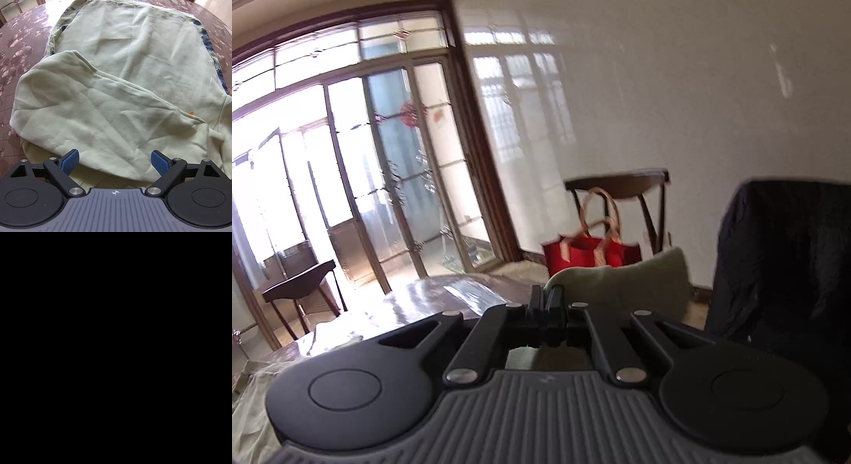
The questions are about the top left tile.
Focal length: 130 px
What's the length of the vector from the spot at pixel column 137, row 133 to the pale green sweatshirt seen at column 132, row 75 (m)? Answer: They're about 0.113m apart.
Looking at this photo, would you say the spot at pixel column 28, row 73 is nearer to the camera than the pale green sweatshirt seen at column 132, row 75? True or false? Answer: true
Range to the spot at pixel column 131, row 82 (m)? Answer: Maybe 0.243m.
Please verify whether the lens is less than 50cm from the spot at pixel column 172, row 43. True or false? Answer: true
